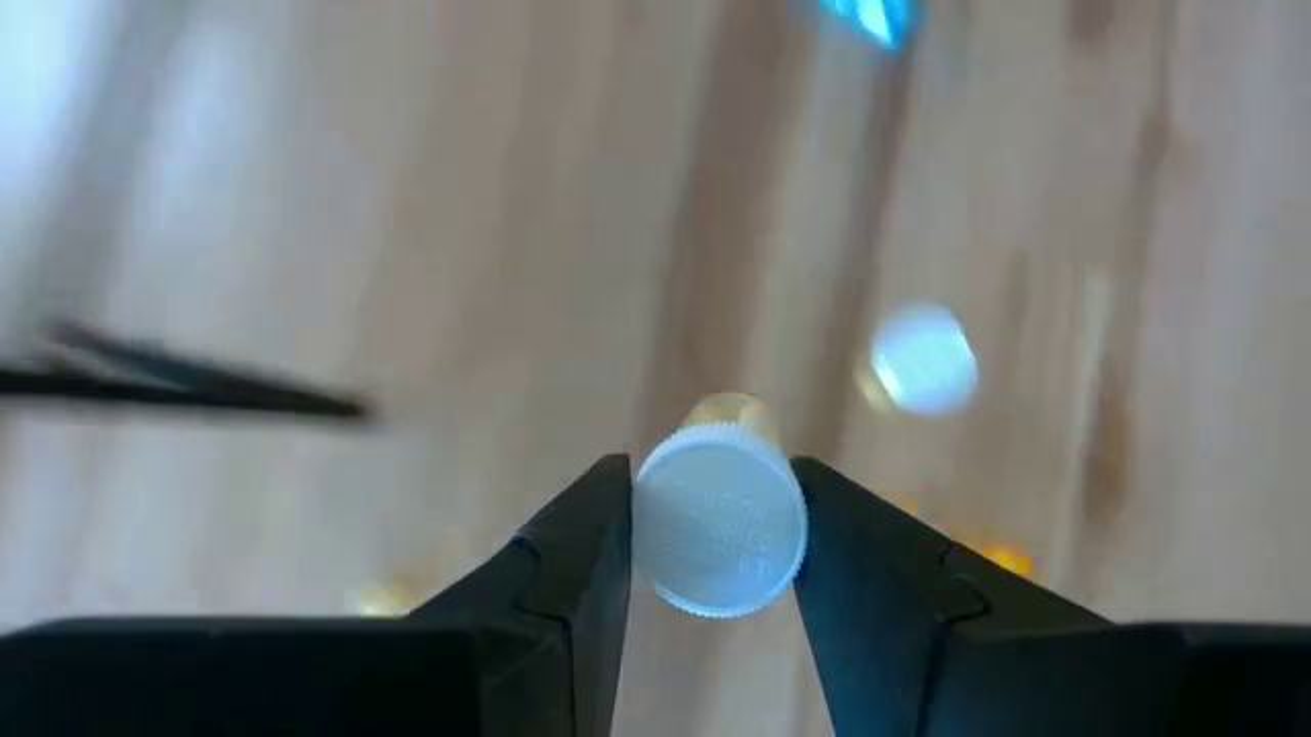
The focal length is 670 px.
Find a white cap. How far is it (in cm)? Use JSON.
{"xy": [717, 490], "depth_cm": 9.0}
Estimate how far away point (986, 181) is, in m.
0.27
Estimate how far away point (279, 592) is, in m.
0.28
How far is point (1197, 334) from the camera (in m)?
0.25
